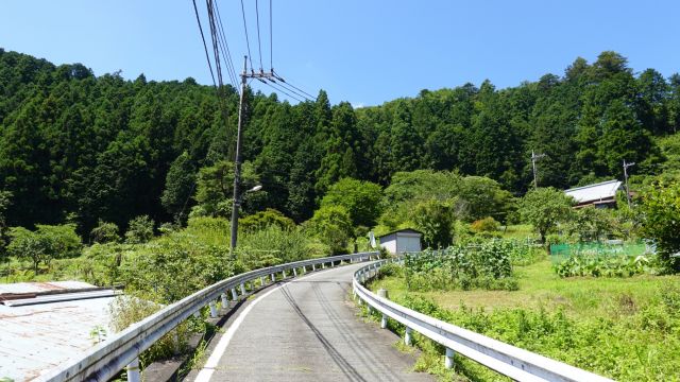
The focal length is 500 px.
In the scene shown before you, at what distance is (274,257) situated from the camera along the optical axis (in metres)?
31.6

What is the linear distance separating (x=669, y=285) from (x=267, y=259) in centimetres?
2066

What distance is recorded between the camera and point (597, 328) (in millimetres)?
9727

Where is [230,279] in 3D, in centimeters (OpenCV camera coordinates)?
(-337, 272, 1532)

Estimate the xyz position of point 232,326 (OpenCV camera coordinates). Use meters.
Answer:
(-2.39, 3.00, 11.07)

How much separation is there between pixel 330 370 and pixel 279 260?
24.9 m

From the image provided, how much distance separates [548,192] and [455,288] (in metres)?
26.1

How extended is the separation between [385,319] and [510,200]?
206ft

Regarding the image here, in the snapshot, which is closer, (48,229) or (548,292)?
(548,292)

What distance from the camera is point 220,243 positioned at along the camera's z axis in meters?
28.0

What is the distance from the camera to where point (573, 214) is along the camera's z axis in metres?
41.7

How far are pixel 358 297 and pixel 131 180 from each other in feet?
225

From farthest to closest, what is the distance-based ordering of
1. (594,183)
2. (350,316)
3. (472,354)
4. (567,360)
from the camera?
1. (594,183)
2. (350,316)
3. (567,360)
4. (472,354)

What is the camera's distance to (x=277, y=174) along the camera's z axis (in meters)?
78.6

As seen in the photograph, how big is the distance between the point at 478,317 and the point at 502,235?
49587 millimetres

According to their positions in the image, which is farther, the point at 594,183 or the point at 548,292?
the point at 594,183

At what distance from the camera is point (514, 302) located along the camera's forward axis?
17.2 meters

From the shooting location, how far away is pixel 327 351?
27.0ft

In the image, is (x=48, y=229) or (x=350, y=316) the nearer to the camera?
(x=350, y=316)

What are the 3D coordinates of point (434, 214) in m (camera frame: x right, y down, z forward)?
(9.07, 2.31, 48.22)

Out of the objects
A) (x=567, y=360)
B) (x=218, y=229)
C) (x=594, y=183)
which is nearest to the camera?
(x=567, y=360)

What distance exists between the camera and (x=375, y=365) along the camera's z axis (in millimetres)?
7141

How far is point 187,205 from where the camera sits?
247ft
